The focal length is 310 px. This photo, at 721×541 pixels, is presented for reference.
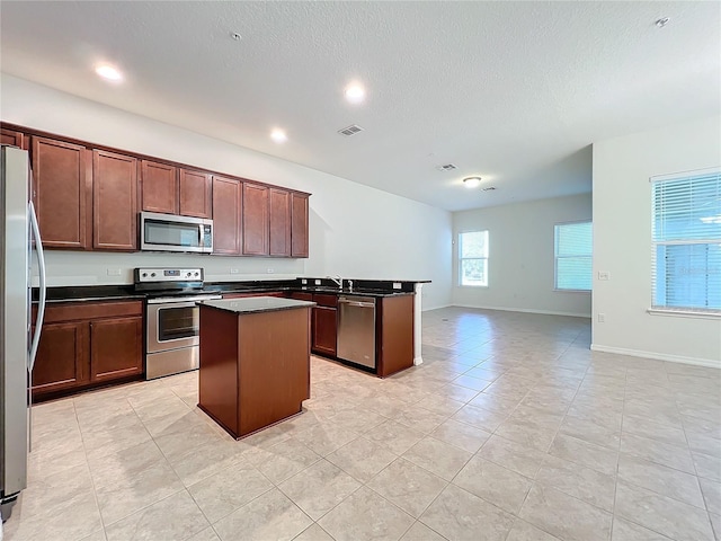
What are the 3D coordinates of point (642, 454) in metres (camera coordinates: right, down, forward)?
(1.84, 1.20, 2.00)

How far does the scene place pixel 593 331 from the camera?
4617 millimetres

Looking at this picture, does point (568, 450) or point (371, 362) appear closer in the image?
point (568, 450)

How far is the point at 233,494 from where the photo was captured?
1.64 meters

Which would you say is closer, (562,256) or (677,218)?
(677,218)

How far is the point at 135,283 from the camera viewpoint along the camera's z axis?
3.64m

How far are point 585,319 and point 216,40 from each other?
8.63 metres

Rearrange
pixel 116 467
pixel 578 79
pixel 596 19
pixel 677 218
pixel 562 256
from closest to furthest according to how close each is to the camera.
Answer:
1. pixel 116 467
2. pixel 596 19
3. pixel 578 79
4. pixel 677 218
5. pixel 562 256

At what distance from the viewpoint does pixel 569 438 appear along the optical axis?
86.0 inches

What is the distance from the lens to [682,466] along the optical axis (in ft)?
6.19

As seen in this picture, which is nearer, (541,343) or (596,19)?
(596,19)

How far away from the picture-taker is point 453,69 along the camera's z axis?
9.23ft

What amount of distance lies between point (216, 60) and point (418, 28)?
68.4 inches

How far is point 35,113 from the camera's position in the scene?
10.1ft

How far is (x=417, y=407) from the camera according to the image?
8.76 ft

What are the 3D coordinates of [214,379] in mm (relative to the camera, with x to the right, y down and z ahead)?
(-1160, 864, 2441)

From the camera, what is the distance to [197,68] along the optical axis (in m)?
2.79

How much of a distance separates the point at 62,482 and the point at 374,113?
4.05 metres

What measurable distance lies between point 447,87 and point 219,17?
2.10 meters

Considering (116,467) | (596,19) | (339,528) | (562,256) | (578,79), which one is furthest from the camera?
(562,256)

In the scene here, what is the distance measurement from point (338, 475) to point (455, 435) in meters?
0.92

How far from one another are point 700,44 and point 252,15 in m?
3.56

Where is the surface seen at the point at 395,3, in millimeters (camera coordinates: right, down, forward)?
(244, -1836, 2115)
